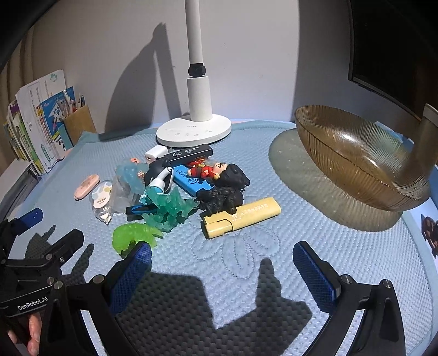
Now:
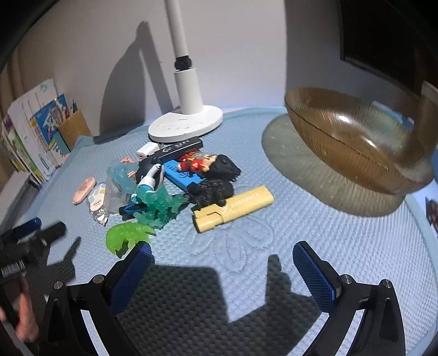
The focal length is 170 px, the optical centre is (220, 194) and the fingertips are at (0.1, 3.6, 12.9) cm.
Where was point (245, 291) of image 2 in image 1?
[252, 296]
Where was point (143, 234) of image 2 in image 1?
[150, 236]
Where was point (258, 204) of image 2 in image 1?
[267, 214]
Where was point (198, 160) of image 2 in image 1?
[208, 167]
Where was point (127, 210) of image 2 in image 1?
[135, 211]
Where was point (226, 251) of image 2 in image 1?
[234, 258]
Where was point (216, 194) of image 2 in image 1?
[227, 202]
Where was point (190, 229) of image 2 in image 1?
[198, 234]
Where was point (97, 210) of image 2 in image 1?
[101, 207]
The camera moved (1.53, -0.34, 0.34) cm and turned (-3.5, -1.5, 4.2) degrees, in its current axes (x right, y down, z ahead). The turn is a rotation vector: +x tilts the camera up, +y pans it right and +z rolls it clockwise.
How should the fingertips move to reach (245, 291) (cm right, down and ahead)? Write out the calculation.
Same point in image 1: (252, 296)
Lens distortion: too large to triangulate
Depth ≈ 11.9 cm
Right of the camera ≈ 2.0 cm
Down from the camera ≈ 7.8 cm
Offset = (right, down, depth) − fingertips = (2.0, 7.8, 11.9) − (0.1, 3.6, 12.9) = (1.9, 4.2, -1.0) cm
Is that point where the fingertips would close? no
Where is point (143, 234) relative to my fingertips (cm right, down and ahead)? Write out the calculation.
Same point in image 1: (150, 236)
Lens distortion: too large to triangulate
Depth ≈ 15.0 cm
Right of the camera ≈ -7.5 cm
Down from the camera ≈ 3.9 cm
Offset = (right, down, depth) − fingertips = (-7.5, 3.9, 15.0) − (0.1, 3.6, 12.9) = (-7.6, 0.3, 2.1) cm
Is that point where the fingertips would close? no
